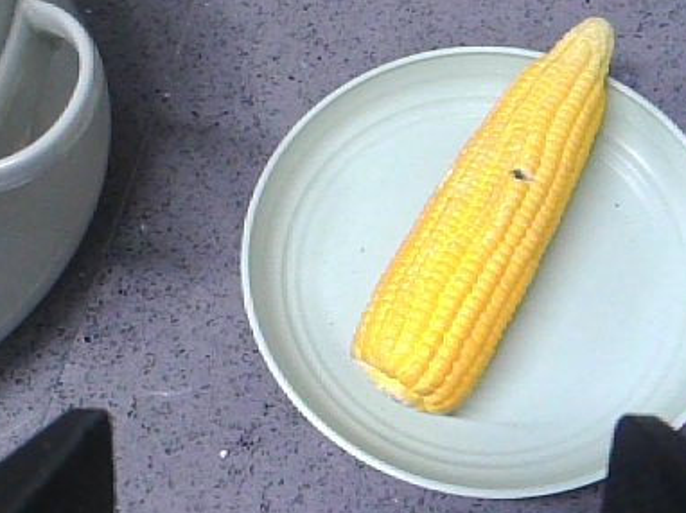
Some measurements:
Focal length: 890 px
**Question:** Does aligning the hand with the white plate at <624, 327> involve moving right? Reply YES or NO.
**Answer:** YES.

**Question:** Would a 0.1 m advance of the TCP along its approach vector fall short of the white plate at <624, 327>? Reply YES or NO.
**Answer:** YES.

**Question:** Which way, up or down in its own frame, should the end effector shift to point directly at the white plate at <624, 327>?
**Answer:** Down.

